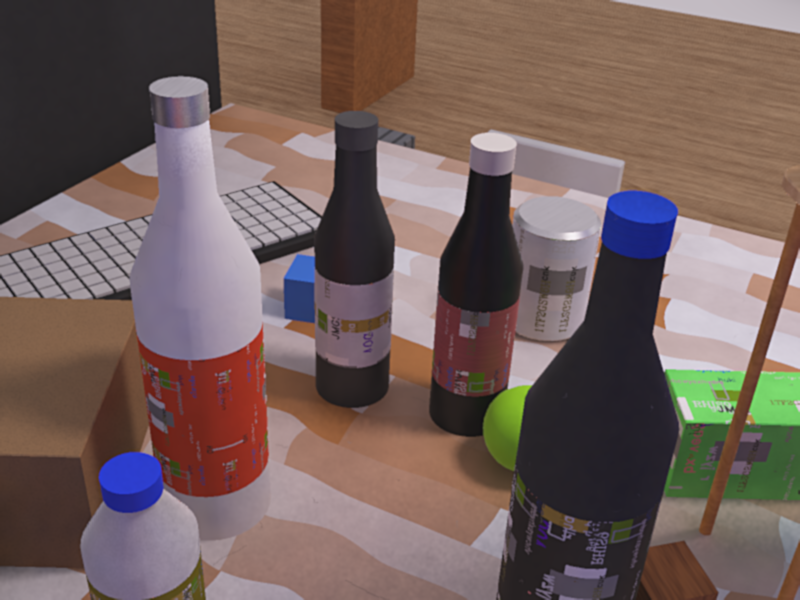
Prompt: What's the actual width across the bottle at column 354, row 273 (m)?
Response: About 0.058 m.

Prompt: Is the can farther from the camera than the bottle at column 354, row 273, or is it the other way around?
Response: The can.

